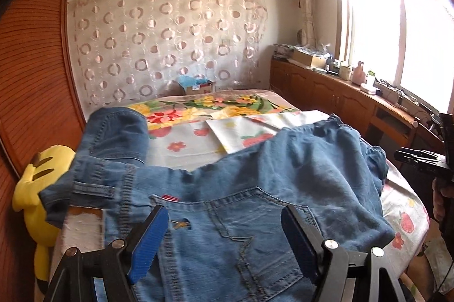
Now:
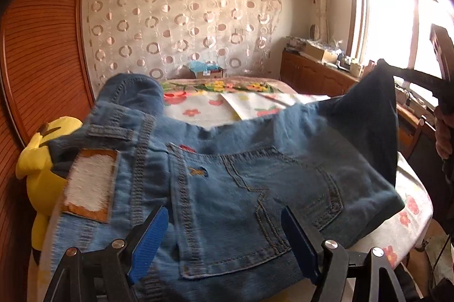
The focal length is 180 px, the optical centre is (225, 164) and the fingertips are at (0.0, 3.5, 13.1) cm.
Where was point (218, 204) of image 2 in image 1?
[201, 257]
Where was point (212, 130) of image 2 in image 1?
[196, 172]
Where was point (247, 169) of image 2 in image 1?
[231, 215]
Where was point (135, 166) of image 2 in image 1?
[121, 223]
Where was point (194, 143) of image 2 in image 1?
[178, 189]
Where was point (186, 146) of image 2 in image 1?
[170, 195]
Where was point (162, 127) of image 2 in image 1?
[143, 179]
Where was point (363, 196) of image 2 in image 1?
[348, 238]
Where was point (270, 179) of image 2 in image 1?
[254, 225]
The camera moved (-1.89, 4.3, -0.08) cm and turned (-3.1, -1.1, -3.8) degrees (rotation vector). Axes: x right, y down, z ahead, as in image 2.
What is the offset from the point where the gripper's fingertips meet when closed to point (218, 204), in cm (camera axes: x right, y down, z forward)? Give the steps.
In image 1: (201, 257)
Lens distortion: too large to triangulate
Depth ≈ 15.9 cm
Right of the camera ≈ -0.6 cm
Down from the camera ≈ 3.7 cm
Offset = (right, down, depth) - fingertips = (-0.6, 3.7, 15.9) - (0.0, 3.5, 13.1) = (-0.6, 0.2, 2.8) cm
Is that point where the fingertips would close? no
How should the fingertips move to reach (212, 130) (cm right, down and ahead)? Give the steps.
In image 1: (196, 172)
Lens distortion: small
Without the rotation = (196, 172) rotated by (3.1, 1.1, 3.8) degrees = (199, 160)
Parallax in y = 160 - 130 = 30 px
Pixels from centre = 160 - 164 = -4 px
Depth = (focal length × move down - pixels from centre × move ahead) / parallax = (180 × 4.3 - (-4) × (-0.08)) / 30 = (774 - 0.32) / 30 = 773.68 / 30 = 25.8 cm
Right of the camera = (x - centre x) × depth / focal length = (212 - 225) × 25.8 / 180 = -1.9 cm
Down from the camera = (y - centre y) × depth / focal length = (130 - 164) × 25.8 / 180 = -4.9 cm
Offset = (right, down, depth) - fingertips = (-1.9, -4.9, 25.8) - (0.0, 3.5, 13.1) = (-1.9, -8.4, 12.7) cm
Is that point where the fingertips would close? no
